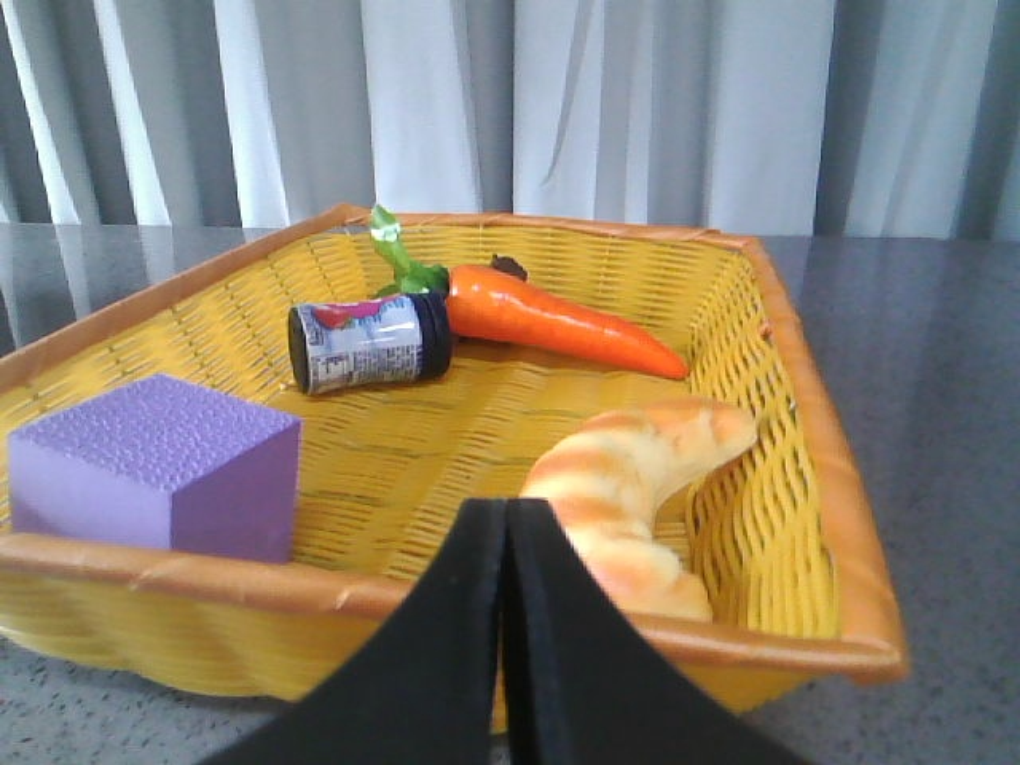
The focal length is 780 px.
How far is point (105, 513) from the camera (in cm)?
23.1
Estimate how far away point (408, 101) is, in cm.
70.8
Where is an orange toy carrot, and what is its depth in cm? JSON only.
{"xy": [494, 306], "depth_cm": 43.0}
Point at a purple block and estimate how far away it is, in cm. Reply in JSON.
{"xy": [168, 462], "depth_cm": 23.4}
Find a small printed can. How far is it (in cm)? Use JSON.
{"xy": [394, 338], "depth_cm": 40.1}
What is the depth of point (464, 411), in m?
0.399
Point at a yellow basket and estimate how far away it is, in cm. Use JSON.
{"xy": [776, 526], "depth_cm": 23.9}
